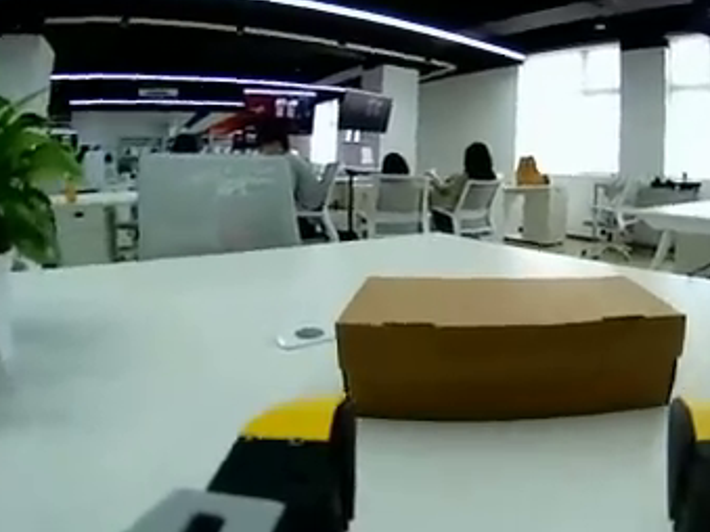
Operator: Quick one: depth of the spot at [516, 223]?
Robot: ~5.06 meters
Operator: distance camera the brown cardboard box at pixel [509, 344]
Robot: ~0.33 meters
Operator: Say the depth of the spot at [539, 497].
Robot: ~0.26 meters
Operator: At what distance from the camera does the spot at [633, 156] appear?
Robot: ~4.29 meters
